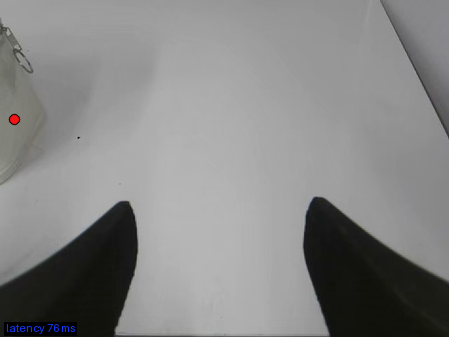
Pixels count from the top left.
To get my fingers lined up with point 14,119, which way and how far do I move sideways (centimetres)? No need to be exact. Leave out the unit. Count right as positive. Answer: -21
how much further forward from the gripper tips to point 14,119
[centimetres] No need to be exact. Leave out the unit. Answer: 25
